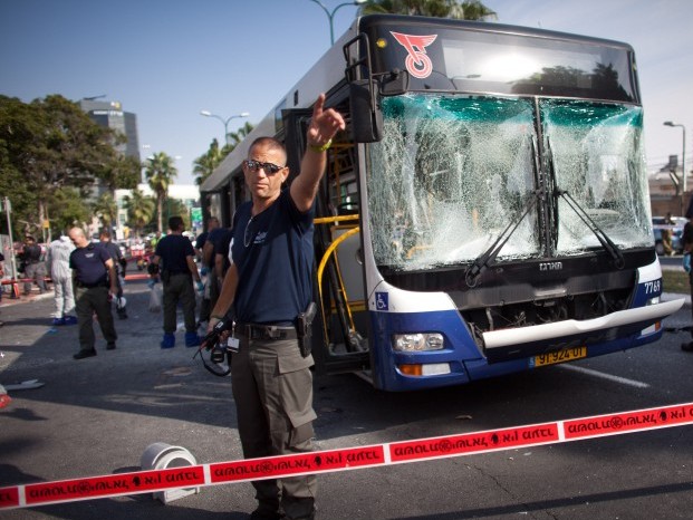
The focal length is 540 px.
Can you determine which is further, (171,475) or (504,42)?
(504,42)

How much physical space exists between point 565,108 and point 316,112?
285 centimetres

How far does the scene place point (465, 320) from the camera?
158 inches

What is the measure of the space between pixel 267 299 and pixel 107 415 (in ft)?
11.9

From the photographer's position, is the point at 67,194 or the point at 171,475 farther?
the point at 67,194

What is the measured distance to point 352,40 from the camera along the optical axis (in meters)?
3.83

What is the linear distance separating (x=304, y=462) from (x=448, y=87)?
2823 millimetres

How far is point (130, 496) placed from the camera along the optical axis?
362 cm

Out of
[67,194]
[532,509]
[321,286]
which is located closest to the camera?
[532,509]

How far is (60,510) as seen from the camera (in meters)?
3.48

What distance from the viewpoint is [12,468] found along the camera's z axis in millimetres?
4195

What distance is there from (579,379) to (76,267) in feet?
22.7

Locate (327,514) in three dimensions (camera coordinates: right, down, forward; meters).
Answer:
(-0.11, 1.48, 3.16)

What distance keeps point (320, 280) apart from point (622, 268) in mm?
2451

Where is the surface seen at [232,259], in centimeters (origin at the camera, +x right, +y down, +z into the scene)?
(-63, 0, 299)

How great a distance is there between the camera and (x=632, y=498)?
310 centimetres

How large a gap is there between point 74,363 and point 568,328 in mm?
6905

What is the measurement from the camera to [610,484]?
3262 mm

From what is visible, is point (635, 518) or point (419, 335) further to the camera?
point (419, 335)

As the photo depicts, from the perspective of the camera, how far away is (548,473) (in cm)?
348

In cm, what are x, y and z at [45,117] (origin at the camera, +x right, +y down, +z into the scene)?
(-693, -327, 1252)

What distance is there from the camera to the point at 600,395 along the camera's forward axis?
4812mm

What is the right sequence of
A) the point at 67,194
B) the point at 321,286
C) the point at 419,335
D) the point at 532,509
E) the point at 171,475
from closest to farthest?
the point at 171,475 < the point at 532,509 < the point at 419,335 < the point at 321,286 < the point at 67,194
